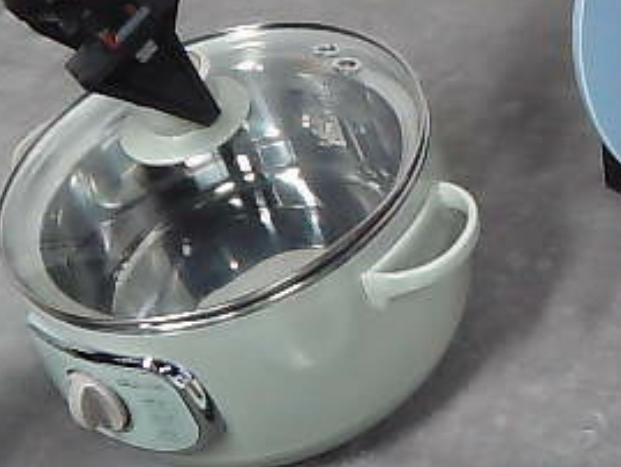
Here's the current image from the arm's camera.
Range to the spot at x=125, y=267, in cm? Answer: 64.6
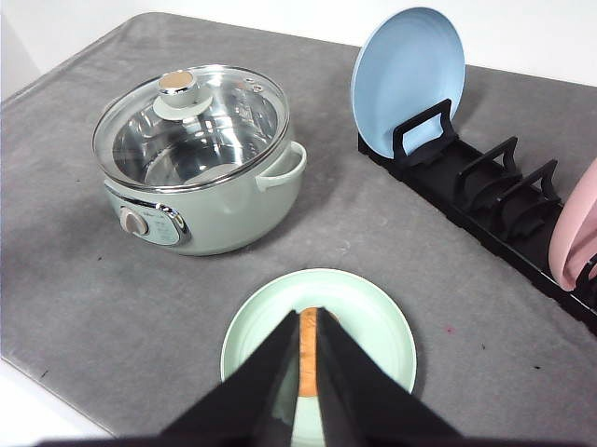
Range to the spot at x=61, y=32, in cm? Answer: 129.0
